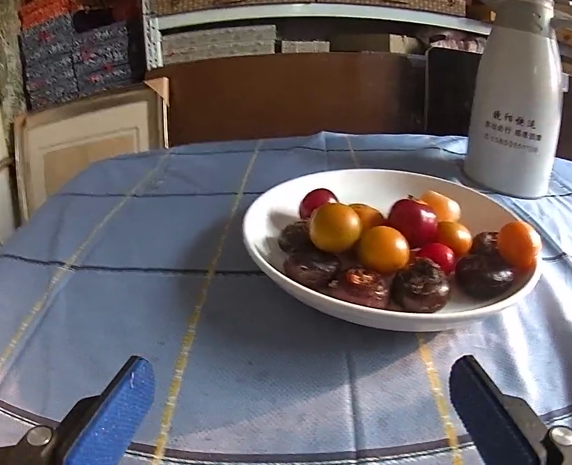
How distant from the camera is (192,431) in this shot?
0.17 meters

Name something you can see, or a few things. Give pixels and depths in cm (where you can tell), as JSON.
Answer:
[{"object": "white bowl", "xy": [264, 243]}, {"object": "white thermos jug", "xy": [516, 108], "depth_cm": 38.4}]

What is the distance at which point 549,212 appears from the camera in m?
0.39

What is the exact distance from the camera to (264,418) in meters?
0.18

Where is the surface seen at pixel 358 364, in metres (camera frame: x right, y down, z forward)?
(0.044, 0.081, 0.210)

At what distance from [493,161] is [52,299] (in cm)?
54.3

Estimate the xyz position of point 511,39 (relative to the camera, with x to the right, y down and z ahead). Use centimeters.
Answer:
(29.3, -26.4, 36.2)

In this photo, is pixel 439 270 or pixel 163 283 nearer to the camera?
pixel 439 270

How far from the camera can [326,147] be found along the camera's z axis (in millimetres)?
593

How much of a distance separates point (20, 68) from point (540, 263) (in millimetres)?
1712

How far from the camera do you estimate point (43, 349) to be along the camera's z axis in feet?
0.72

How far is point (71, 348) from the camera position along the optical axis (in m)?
0.22

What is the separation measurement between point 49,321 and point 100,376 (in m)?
0.09

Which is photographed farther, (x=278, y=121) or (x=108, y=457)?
(x=278, y=121)

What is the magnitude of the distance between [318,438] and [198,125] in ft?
3.79

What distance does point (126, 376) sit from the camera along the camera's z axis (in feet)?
0.31

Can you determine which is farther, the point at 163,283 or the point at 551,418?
the point at 163,283

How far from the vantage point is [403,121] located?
1.18 metres
